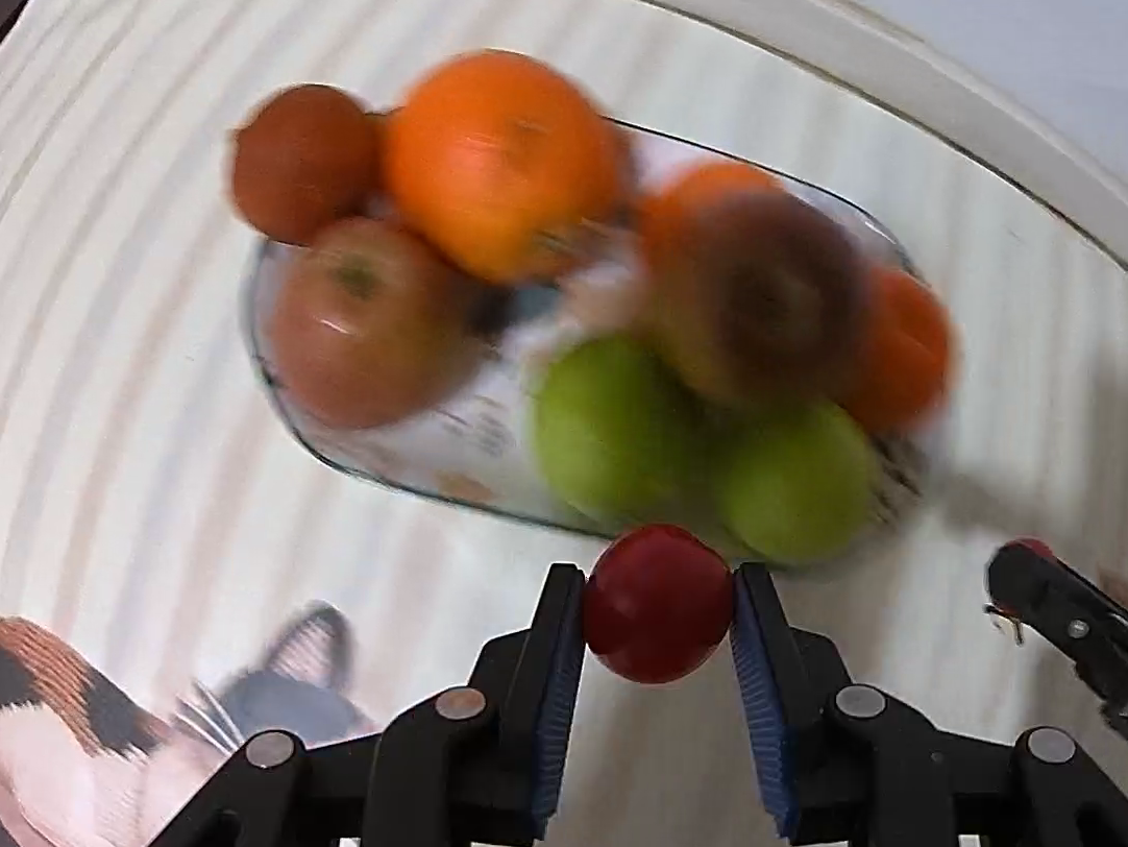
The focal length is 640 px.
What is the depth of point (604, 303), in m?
0.24
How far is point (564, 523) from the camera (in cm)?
20.2
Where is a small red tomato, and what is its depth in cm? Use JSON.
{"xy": [655, 611], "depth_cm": 10.8}
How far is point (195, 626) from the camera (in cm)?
18.6
